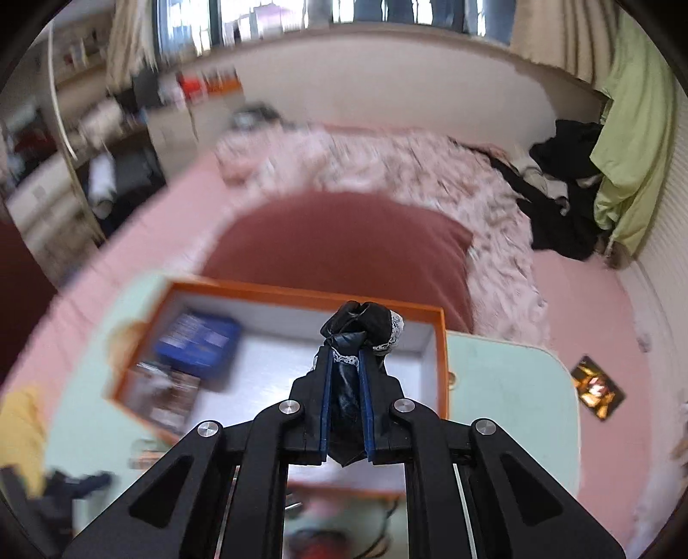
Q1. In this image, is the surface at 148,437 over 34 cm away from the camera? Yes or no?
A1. no

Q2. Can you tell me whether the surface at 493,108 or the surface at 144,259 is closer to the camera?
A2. the surface at 144,259

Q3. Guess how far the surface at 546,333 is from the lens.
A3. 39.4 cm

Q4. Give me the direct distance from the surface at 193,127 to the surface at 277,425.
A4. 131.9 cm

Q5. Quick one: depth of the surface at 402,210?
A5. 31.1 cm

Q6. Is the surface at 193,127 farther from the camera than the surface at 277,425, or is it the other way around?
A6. the surface at 193,127

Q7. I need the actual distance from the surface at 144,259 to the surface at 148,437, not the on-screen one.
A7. 57.5 cm

